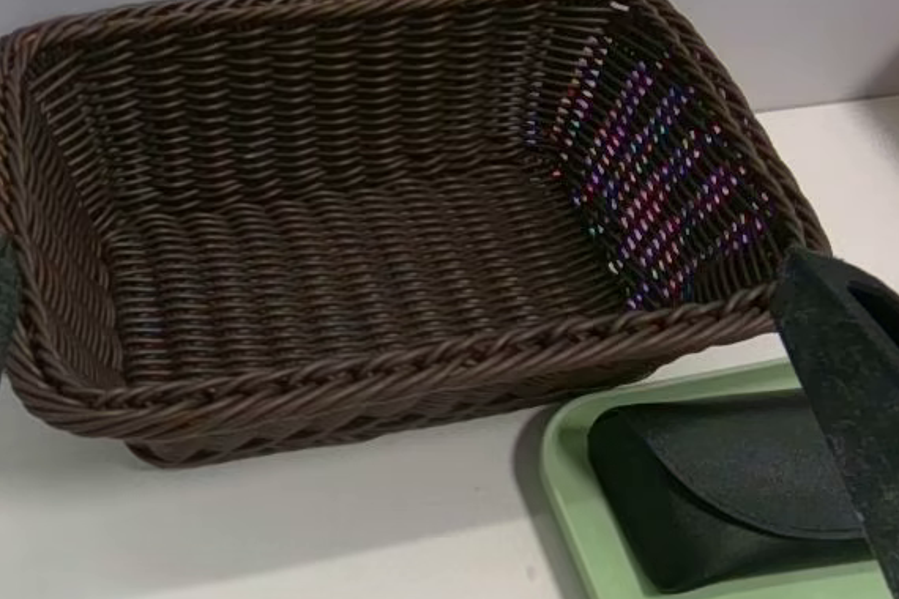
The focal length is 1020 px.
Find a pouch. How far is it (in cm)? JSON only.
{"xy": [726, 486], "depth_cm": 37.8}
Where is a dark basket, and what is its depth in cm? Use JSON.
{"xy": [316, 394], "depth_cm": 32.4}
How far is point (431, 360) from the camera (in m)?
0.333
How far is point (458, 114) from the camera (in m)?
0.490
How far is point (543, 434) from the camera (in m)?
0.431
